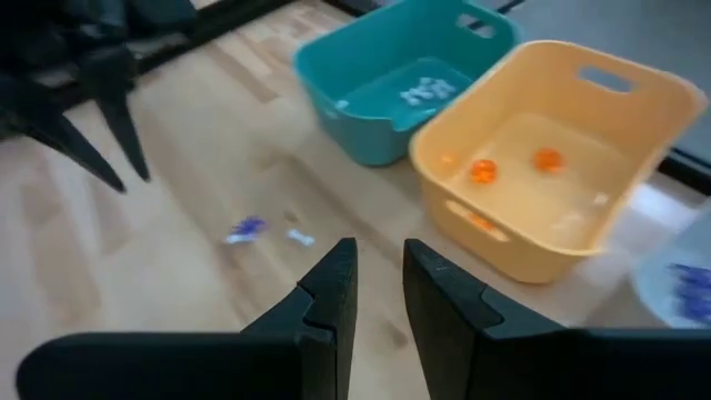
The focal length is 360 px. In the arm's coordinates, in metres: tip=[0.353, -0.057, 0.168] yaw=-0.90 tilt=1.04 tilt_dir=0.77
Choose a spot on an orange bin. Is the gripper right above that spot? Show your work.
Orange bin: pixel (573, 116)
Going straight down, the gripper lands at: (408, 384)
Offset right in the picture: about 0.180 m
Offset up in the picture: about 0.227 m
Picture right, in the arm's axes = (cos(yaw), sin(yaw)) = (cos(-0.90), sin(-0.90)) = (0.622, -0.783)
Picture up, in the arm's axes = (-sin(yaw), cos(yaw)) = (0.783, 0.622)
Move = offset right * picture right + offset up * picture up = 0.180 * (0.622, -0.783) + 0.227 * (0.783, 0.622) = (0.290, 0.000) m
Goal = tip + move = (0.353, -0.057) + (0.290, 0.000) = (0.643, -0.057) m
Length of the move = sqrt(0.290^2 + 0.000^2) = 0.290 m
Lined up (within 0.02 m)? 0.290 >= 0.02, so no
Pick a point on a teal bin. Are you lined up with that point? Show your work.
Teal bin: pixel (386, 70)
Going straight down, the gripper lands at: (408, 384)
Offset right in the picture: about 0.003 m
Offset up in the picture: about 0.343 m
Picture right, in the arm's axes = (cos(yaw), sin(yaw)) = (cos(-0.90), sin(-0.90)) = (0.622, -0.783)
Picture up, in the arm's axes = (-sin(yaw), cos(yaw)) = (0.783, 0.622)
Move = offset right * picture right + offset up * picture up = 0.003 * (0.622, -0.783) + 0.343 * (0.783, 0.622) = (0.270, 0.211) m
Goal = tip + move = (0.353, -0.057) + (0.270, 0.211) = (0.623, 0.154) m
Length of the move = sqrt(0.270^2 + 0.211^2) = 0.343 m
Lined up (within 0.02 m)? 0.343 >= 0.02, so no
